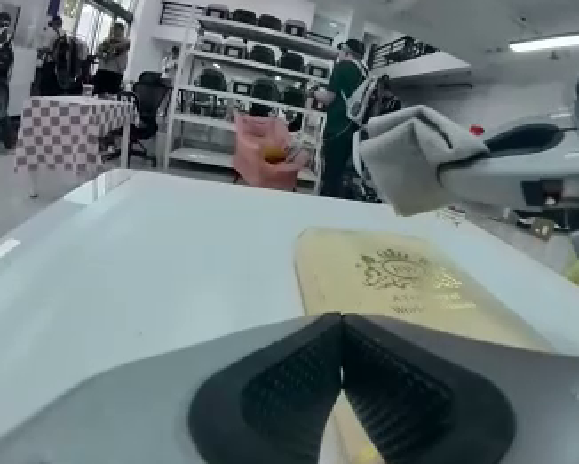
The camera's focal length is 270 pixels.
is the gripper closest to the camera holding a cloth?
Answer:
No, its jaws look empty.
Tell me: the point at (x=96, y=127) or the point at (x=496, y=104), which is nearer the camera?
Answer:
point at (x=96, y=127)
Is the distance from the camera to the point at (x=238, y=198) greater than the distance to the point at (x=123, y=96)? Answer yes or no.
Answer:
No.
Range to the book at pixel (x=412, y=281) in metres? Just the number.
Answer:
0.22
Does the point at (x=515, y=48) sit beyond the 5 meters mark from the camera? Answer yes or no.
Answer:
No.
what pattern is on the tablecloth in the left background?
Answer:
It has a checkered pattern of light and darker brownish-pink squares.
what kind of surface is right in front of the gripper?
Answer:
It's a smooth white tabletop in a large indoor room.
